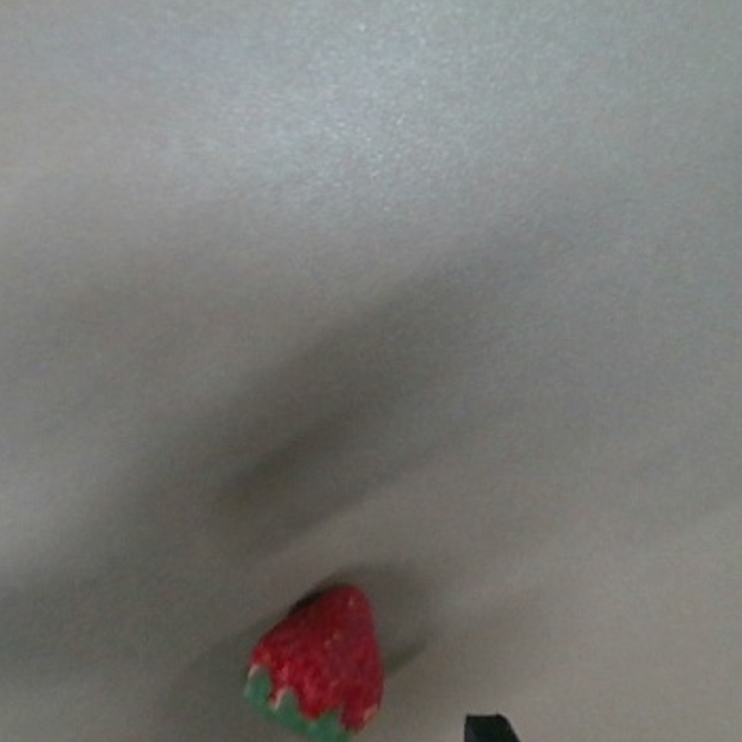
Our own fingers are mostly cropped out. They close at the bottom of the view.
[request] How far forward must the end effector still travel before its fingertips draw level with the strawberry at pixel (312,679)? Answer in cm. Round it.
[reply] About 2cm.
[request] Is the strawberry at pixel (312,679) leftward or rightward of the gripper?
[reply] Right, that's it.
